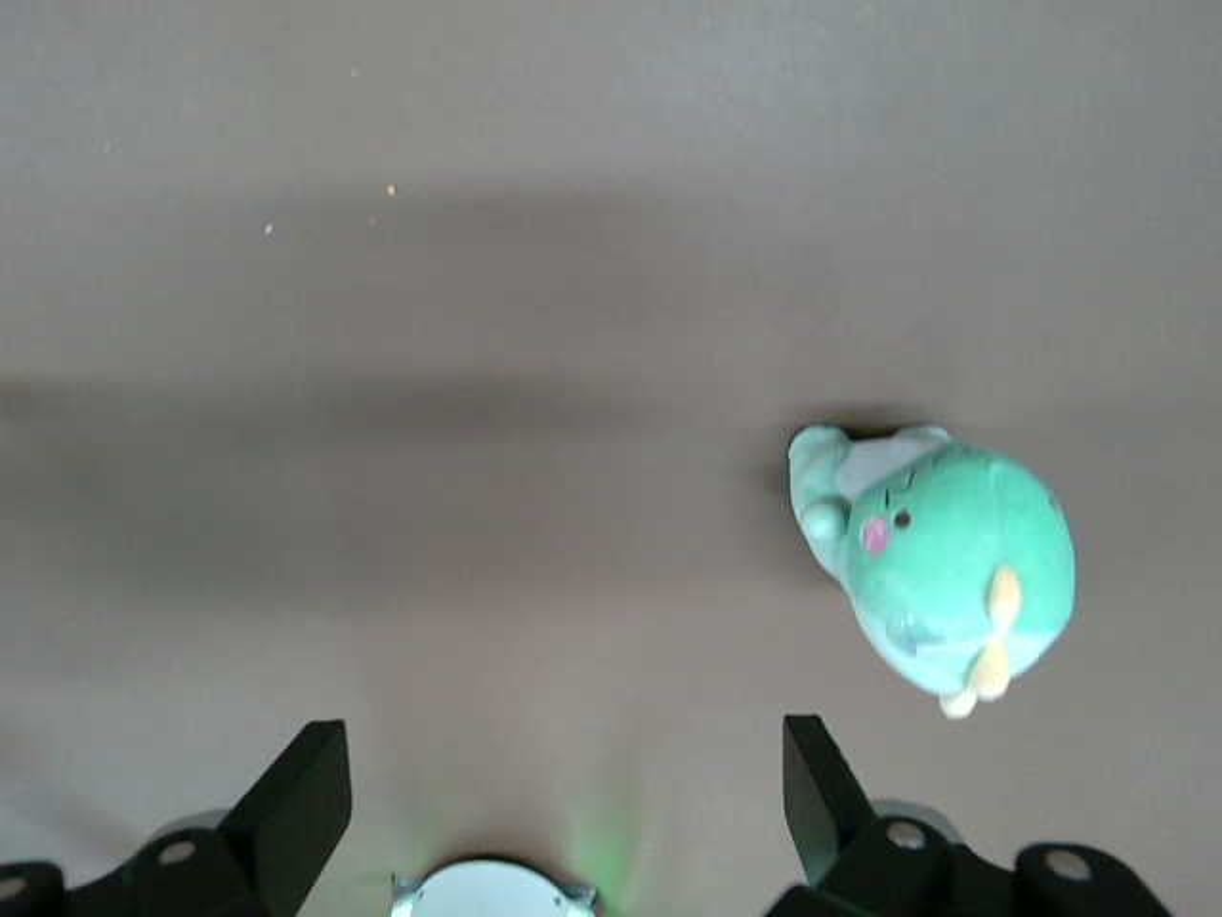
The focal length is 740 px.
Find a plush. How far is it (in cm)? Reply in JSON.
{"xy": [944, 539], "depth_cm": 32.7}
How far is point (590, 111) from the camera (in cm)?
41.1
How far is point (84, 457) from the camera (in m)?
0.513
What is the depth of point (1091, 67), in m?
0.391
